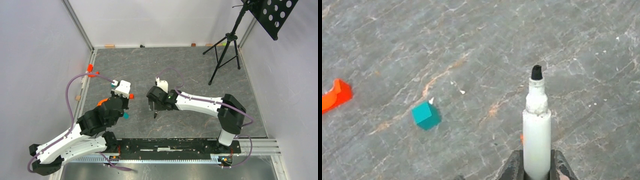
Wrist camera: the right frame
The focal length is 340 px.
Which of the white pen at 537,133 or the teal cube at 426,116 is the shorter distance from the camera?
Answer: white pen
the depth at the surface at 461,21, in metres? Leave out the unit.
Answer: 0.547
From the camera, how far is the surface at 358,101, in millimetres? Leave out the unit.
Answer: 548
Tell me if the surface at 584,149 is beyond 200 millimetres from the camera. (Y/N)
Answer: Y
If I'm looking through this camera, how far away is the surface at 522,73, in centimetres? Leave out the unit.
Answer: 46.5
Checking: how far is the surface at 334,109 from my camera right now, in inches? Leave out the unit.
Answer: 22.0
